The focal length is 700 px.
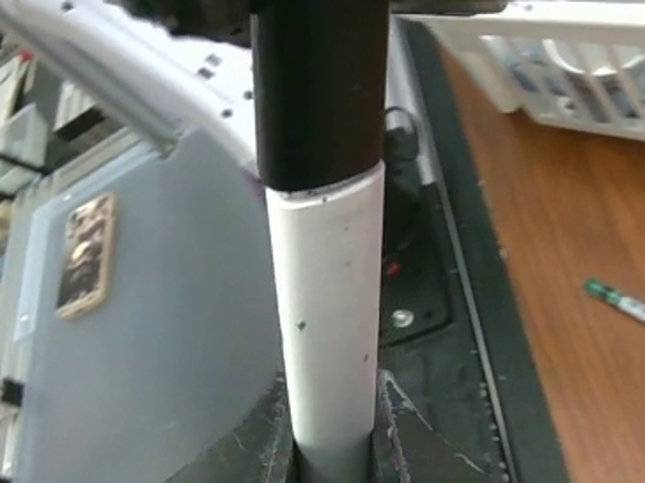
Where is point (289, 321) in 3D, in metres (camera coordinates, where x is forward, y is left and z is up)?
(0.098, 0.005, -0.011)

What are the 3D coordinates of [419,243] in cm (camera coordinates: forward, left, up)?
(55.0, -7.6, -0.2)

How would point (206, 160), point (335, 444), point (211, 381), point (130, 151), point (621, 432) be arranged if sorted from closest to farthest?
point (335, 444) < point (621, 432) < point (211, 381) < point (206, 160) < point (130, 151)

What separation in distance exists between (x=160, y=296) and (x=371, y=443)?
63.4 cm

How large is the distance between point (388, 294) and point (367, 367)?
43.8 cm

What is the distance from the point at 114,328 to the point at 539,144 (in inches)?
18.24

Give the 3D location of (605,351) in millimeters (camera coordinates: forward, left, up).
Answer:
(430, -179, -69)

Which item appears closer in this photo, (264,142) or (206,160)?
(264,142)

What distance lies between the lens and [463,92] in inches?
24.03

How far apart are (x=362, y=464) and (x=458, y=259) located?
43.0 centimetres

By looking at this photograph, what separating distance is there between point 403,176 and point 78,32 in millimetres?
272

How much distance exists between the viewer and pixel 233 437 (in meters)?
0.099

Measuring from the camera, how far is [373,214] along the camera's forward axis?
0.093m

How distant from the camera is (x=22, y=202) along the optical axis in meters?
0.993

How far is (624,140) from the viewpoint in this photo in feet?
1.624

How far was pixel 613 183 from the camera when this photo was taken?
0.484 meters

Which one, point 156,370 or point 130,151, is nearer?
point 156,370

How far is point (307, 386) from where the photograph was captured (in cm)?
10.3

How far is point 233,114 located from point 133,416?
13.70 inches

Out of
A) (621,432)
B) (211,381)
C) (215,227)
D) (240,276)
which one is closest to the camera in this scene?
(621,432)

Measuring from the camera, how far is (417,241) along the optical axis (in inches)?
21.74

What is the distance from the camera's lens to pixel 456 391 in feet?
1.558

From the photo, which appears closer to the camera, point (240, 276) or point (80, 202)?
point (240, 276)
